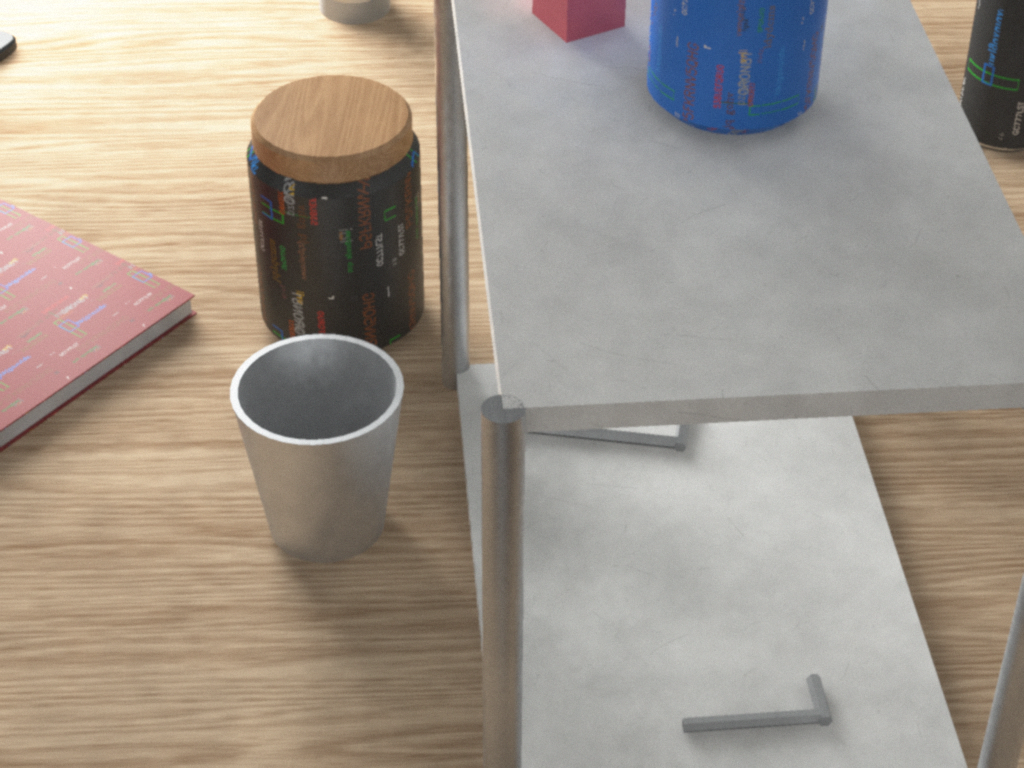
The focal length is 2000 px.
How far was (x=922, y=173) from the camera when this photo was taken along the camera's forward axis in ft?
2.341

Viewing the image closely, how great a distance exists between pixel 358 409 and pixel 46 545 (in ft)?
0.498

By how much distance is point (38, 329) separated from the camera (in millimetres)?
991

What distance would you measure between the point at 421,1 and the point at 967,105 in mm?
356

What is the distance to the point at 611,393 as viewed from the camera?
61.8cm

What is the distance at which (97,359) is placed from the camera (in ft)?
3.192

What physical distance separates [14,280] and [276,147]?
7.25 inches

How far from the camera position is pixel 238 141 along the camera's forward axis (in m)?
1.146

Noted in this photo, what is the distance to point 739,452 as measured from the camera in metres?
0.926

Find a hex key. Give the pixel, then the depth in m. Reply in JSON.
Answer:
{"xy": [628, 437], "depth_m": 0.927}

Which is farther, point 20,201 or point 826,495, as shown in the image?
point 20,201

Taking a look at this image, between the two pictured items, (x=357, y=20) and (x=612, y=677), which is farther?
(x=357, y=20)

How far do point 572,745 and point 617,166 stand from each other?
234 mm

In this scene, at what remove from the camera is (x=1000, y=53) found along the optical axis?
1101 mm

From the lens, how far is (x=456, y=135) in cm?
88.2

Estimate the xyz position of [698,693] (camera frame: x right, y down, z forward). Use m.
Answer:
(0.076, 0.126, 0.812)

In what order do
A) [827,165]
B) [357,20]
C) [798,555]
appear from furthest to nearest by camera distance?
[357,20] → [798,555] → [827,165]

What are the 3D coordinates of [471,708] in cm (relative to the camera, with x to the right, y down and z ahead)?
(-1.7, 13.3, 81.8)
